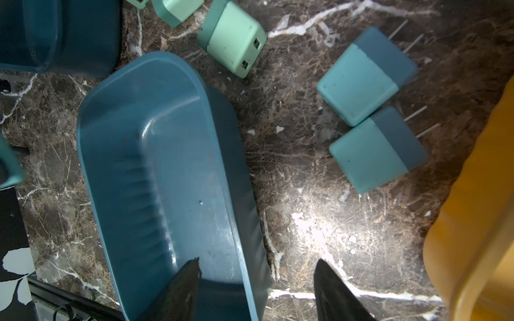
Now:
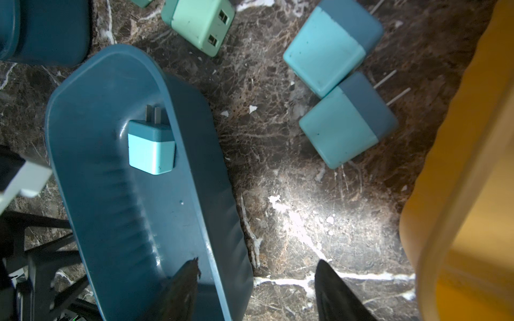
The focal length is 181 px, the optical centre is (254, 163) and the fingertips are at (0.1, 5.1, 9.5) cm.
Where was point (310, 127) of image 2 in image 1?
[341, 154]
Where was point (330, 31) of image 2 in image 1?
[365, 67]
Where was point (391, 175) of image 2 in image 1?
[415, 200]
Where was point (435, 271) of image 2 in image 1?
[471, 300]
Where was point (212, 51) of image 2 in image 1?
[243, 73]
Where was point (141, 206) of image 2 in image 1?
[159, 204]
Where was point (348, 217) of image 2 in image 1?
[370, 238]
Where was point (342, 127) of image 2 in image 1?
[373, 157]
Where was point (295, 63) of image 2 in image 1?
[329, 93]
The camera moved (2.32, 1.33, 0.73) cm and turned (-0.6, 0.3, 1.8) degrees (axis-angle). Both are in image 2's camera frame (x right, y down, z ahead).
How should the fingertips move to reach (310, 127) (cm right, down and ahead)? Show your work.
Same point in image 1: (341, 154)
Lens distortion: small
Corrected for the turn = (341, 154) rotated by (0.6, -0.3, -1.8) degrees = (340, 149)
Disparity in x = 340 − 310 = 30 px
Pixels from centre = 340 − 254 = 86 px
Depth = (focal length × move right − pixels from centre × move ahead) / disparity = (181 × 2.32 − 86 × 0.73) / 30 = (419.92 − 62.78) / 30 = 357.14 / 30 = 11.9 cm
Right of the camera ≈ 3.7 cm
Down from the camera ≈ -2.2 cm
From the fingertips = (right, down, depth) − fingertips = (3.7, -2.2, 11.9) − (0.1, 5.1, 9.5) = (3.6, -7.3, 2.4) cm
Is that point where the fingertips would close? no
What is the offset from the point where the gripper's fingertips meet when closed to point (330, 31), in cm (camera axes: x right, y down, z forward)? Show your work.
Same point in image 1: (365, 67)
Lens distortion: small
Corrected for the turn = (365, 67) rotated by (0.6, -0.3, -1.8) degrees = (361, 61)
Disparity in x = 361 − 330 = 31 px
Pixels from centre = 361 − 254 = 107 px
Depth = (focal length × move right − pixels from centre × move ahead) / disparity = (181 × 2.32 − 107 × 0.73) / 31 = (419.92 − 78.11) / 31 = 341.81 / 31 = 11.0 cm
Right of the camera ≈ 4.6 cm
Down from the camera ≈ -7.5 cm
From the fingertips = (right, down, depth) − fingertips = (4.6, -7.5, 11.0) − (0.1, 5.1, 9.5) = (4.5, -12.6, 1.5) cm
Is that point where the fingertips would close? no
